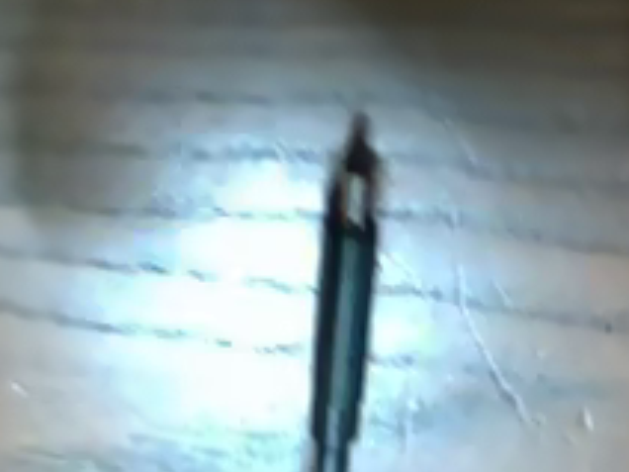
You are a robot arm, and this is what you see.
> i need the depth for the spot at pixel (330, 224)
1. 13 cm 2. 25 cm 3. 7 cm
1
> i need the depth for the spot at pixel (45, 411)
1. 14 cm 2. 10 cm 3. 22 cm
1
> Between the spot at pixel (499, 176) and the spot at pixel (330, 224), what's the distance? Round it.
2 cm.
> How distant is the spot at pixel (164, 146) from the spot at pixel (45, 411)?
1. 2 cm 2. 20 cm 3. 5 cm 4. 10 cm
3
> Need depth of the spot at pixel (114, 238) from the camera.
1. 26 cm 2. 13 cm 3. 3 cm 4. 7 cm
2
> how far away is the spot at pixel (250, 381) from the camera in this shot
1. 22 cm 2. 9 cm 3. 35 cm 4. 14 cm
4
> Is the spot at pixel (499, 176) more distant from the camera than 6 cm?
1. Yes 2. No
1
